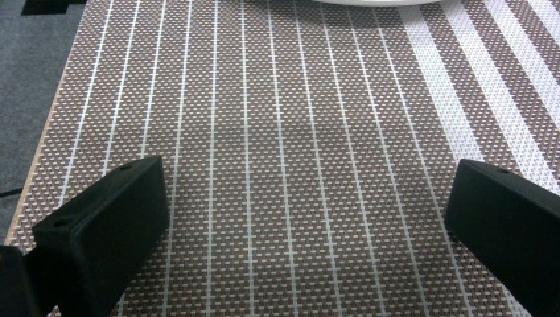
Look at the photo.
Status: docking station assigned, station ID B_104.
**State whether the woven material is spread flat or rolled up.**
The woven material is spread flat.

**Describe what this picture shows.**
A grey-brown woven mat with pale stripes fills most of the view, with black gripper fingers at the lower left and right, part of a white rounded object at the top, and a dark grey surface at the upper left.

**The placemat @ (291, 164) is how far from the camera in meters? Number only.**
0.103

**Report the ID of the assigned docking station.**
The assigned docking station ID is B_104.

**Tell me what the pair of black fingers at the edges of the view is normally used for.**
They are normally used for gripping and holding objects.

